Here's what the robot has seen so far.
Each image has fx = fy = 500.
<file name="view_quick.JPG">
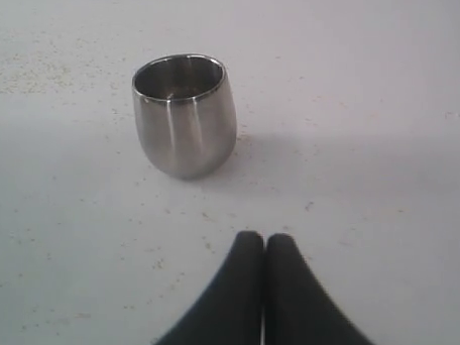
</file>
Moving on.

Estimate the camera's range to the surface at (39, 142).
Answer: 45.6 centimeters
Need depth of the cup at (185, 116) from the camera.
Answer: 35.4 centimeters
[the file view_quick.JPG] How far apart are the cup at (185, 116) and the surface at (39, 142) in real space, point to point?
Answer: 17.0 centimeters
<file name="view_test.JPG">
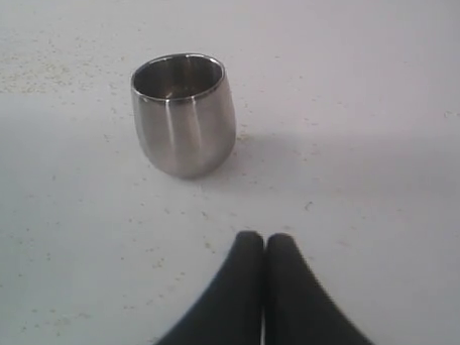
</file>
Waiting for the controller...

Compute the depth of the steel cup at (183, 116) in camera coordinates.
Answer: 35.4 centimeters
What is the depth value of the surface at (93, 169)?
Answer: 42.0 centimeters
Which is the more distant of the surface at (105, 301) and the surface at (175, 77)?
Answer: The surface at (175, 77)
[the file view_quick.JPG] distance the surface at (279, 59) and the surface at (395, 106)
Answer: 14.5 centimeters
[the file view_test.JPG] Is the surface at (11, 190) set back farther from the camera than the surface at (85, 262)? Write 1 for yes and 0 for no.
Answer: 1
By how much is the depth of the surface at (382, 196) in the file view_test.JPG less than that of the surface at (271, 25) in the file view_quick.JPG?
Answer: 23.9 centimeters
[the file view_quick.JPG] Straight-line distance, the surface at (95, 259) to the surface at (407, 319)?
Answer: 20.1 centimeters
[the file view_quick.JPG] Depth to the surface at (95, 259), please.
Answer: 34.6 centimeters
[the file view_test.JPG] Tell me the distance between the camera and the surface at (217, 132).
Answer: 37.7 centimeters
